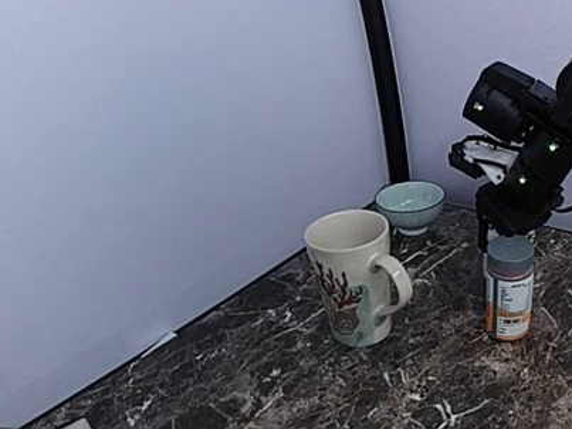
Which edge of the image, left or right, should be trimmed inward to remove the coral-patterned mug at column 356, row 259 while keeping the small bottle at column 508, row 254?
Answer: left
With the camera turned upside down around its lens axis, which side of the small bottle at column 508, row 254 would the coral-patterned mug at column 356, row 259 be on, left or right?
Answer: right
